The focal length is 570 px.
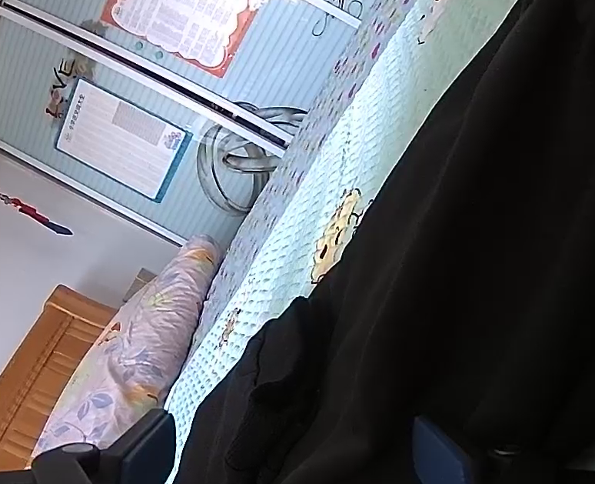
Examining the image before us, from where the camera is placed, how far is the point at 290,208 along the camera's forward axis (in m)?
0.850

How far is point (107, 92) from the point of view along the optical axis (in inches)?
101.56

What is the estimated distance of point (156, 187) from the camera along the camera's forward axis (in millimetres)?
2819

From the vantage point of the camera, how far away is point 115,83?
8.368 ft

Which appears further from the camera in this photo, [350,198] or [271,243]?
[271,243]

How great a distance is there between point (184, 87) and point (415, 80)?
88.28 inches

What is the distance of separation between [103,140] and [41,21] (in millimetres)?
680

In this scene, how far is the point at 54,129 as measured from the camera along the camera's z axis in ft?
8.886

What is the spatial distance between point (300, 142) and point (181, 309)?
611 mm

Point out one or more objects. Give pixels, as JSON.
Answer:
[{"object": "black garment", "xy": [566, 215]}]

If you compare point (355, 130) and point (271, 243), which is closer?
point (355, 130)

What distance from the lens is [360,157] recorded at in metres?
0.532

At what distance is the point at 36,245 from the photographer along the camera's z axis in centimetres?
248.3

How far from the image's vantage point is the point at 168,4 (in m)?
2.344

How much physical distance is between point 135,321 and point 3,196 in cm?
137.8

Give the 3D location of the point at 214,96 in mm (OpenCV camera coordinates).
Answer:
(-374, -664, 2559)

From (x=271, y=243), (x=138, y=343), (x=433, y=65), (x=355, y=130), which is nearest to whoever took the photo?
(x=433, y=65)

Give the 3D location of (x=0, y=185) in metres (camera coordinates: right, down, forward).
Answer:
(-1.485, -0.303, 2.619)
